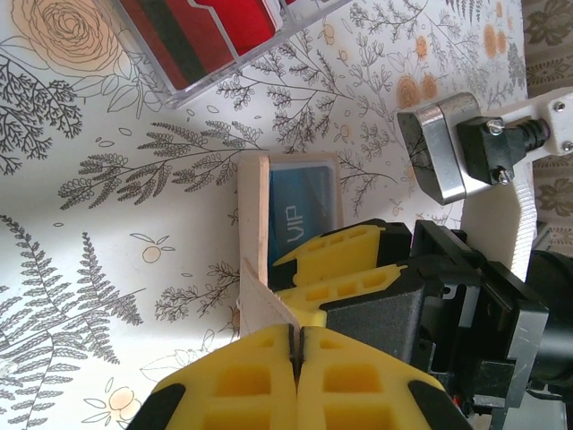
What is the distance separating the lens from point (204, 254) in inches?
7.29

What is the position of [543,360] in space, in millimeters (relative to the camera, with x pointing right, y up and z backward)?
(107, -61, -146)

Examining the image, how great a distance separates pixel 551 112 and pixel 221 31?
13.6cm

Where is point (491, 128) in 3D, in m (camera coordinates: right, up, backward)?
(0.074, 0.032, -0.126)

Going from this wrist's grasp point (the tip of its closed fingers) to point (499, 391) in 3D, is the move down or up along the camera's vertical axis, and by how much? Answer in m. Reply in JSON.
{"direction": "down", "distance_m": 0.030}

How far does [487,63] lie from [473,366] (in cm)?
42.6

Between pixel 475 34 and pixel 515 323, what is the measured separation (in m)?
0.405

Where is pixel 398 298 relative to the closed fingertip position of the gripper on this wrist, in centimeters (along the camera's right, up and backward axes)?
(3.8, 0.4, -3.3)

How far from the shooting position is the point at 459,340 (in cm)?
13.7

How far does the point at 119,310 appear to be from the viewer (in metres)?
0.158

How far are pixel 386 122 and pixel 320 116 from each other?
3.10 inches

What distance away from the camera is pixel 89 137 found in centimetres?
14.9

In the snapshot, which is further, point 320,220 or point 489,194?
point 320,220

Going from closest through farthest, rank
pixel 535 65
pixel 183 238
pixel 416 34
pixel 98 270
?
pixel 98 270, pixel 183 238, pixel 416 34, pixel 535 65

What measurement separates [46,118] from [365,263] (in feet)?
0.524

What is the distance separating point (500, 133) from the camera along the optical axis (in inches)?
5.00

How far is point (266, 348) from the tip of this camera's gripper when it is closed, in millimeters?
18

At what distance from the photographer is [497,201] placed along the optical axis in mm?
152

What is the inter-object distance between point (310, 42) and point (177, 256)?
16.3 cm

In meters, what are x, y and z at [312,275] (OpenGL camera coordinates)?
(0.013, -0.032, -0.188)

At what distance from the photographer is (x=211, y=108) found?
0.611 ft

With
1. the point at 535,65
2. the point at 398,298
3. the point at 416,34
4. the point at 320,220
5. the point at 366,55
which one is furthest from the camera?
the point at 535,65

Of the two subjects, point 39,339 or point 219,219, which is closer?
point 39,339

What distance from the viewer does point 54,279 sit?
0.142 meters

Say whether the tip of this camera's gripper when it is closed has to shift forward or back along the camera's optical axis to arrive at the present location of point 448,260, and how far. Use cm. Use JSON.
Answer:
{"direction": "forward", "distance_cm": 4.8}

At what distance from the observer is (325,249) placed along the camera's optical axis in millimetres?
186

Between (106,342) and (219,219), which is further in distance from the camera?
(219,219)
